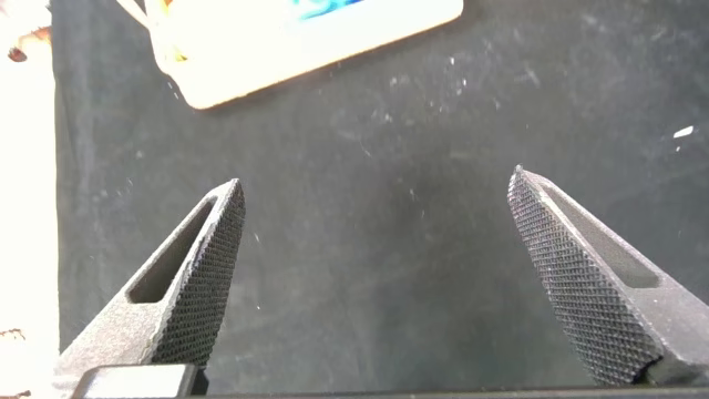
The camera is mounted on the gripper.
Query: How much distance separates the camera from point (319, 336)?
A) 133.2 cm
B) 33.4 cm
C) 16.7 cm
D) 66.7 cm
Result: B
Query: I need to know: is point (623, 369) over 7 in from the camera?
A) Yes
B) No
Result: B
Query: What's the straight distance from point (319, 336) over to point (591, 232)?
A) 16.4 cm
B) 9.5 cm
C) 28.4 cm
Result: C
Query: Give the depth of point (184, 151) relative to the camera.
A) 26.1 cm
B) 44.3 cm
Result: B
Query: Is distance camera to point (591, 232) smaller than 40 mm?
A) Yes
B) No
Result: B
